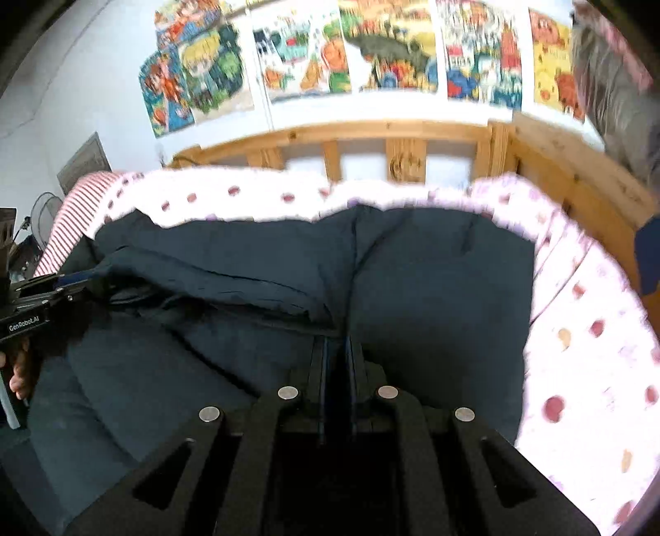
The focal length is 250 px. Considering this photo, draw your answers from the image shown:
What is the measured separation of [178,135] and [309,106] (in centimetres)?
53.0

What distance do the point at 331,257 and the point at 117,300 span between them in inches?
7.42

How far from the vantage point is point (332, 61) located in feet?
1.705

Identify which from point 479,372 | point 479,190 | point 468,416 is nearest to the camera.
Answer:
point 468,416

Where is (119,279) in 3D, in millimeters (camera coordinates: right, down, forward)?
(-184, 1, 162)

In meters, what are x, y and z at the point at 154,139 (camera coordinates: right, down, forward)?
(-0.744, -0.580, 0.744)

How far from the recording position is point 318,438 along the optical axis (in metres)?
0.062

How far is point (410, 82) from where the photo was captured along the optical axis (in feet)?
1.734

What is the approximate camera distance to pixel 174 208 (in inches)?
11.43

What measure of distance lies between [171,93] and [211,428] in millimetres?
1060

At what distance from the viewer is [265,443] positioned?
2.11 inches

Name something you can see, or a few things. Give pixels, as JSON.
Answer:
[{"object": "bedsheet", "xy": [586, 330]}]

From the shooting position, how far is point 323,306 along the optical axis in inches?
4.68

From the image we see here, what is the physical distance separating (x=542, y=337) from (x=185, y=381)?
0.216m

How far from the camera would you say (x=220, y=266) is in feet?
0.421

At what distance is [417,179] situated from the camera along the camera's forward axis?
67.9 centimetres

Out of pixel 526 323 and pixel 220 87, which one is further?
pixel 220 87

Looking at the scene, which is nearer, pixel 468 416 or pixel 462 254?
pixel 468 416
